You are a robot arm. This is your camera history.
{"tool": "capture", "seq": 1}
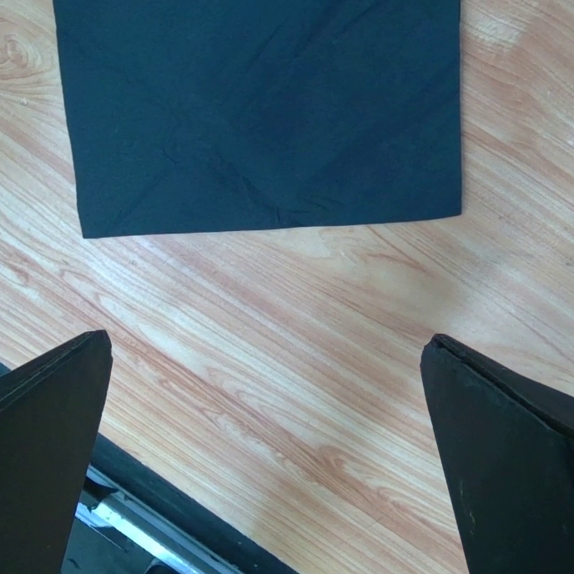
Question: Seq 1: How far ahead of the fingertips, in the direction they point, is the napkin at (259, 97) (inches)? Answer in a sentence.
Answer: Depth-wise, along the approach, the napkin at (259, 97) lies in front of the fingers by 6.1 inches.

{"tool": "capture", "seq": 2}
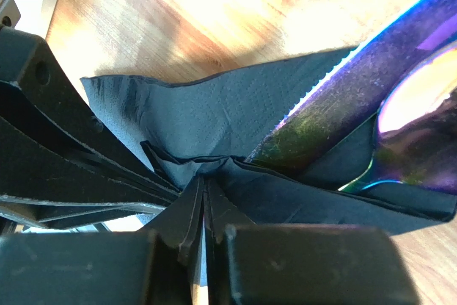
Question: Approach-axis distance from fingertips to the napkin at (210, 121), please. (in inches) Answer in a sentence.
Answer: The approach-axis offset between the TCP and the napkin at (210, 121) is 0.3 inches.

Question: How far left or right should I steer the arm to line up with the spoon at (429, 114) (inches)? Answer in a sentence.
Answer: The lateral shift required before the jaws line up with the spoon at (429, 114) is 2.3 inches to the right.

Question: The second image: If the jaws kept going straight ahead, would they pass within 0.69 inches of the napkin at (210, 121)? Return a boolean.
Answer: False

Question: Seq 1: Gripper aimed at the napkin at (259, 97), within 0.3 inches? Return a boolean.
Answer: False

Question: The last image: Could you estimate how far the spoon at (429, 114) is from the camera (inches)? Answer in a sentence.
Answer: Measured from the camera, the spoon at (429, 114) is 2.8 inches away.

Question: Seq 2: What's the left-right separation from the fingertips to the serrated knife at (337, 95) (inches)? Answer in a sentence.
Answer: To be in line with the serrated knife at (337, 95), the fingertips should slide 1.7 inches to the right.

